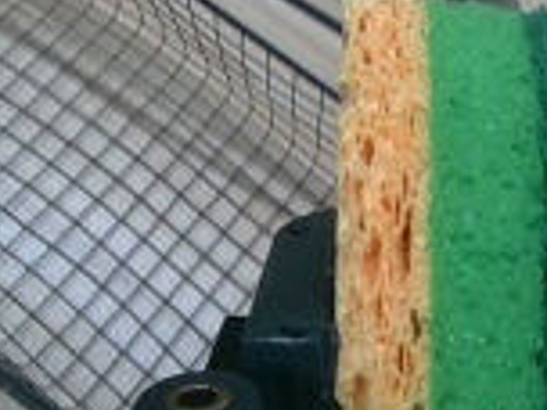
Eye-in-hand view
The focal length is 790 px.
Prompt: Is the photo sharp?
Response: No, the photo looks soft and somewhat blurry.

Prompt: What's the depth of pixel <538, 293> in this frame? Roughly is fine.
Response: 7 cm.

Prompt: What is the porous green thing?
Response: A sponge

Prompt: How far from pixel <538, 293> is pixel <426, 278>? Roughly is fine.
Response: 1 cm.

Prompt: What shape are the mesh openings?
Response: The mesh openings are roughly diamond-shaped as seen here.

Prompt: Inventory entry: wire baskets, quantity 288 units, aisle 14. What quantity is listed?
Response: 288 units

Prompt: What distance separates the sponge at <469, 332> from the camera? Roughly is fine.
Response: 7 cm.

